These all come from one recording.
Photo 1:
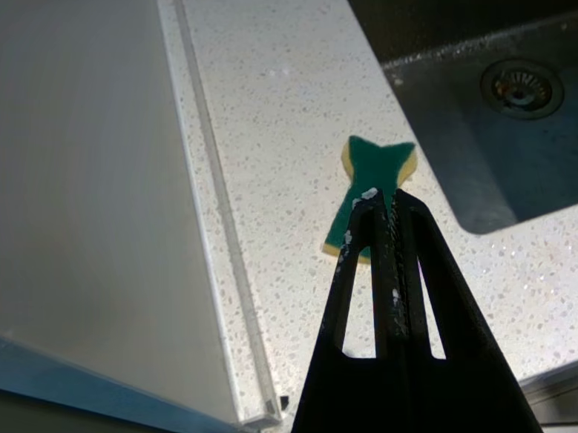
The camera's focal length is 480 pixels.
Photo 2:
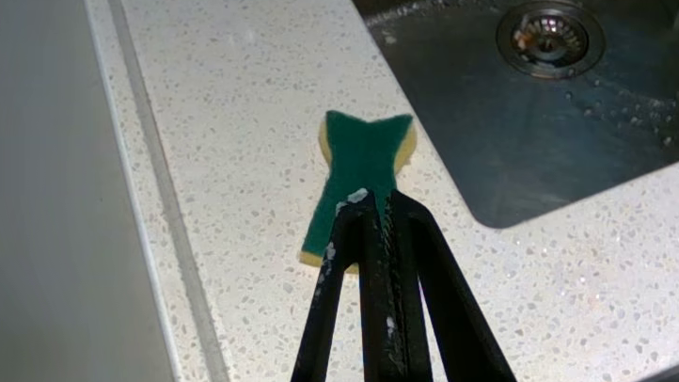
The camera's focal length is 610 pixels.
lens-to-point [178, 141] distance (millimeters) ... 387
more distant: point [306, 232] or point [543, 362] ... point [306, 232]
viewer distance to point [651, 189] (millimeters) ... 345
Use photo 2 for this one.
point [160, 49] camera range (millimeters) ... 432
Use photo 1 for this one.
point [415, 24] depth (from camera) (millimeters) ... 686
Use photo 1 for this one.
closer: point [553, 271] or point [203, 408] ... point [203, 408]
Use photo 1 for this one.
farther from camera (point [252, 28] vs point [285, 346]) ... point [252, 28]
